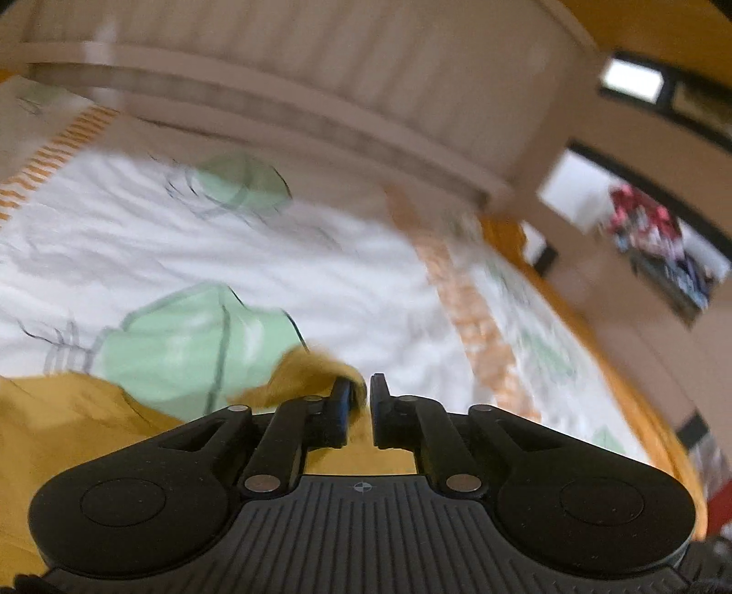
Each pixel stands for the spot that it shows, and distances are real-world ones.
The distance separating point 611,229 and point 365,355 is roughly 1.388 meters.
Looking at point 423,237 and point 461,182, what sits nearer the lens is point 423,237.
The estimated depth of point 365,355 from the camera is 0.388 meters.
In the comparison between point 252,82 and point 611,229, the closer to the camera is point 252,82.
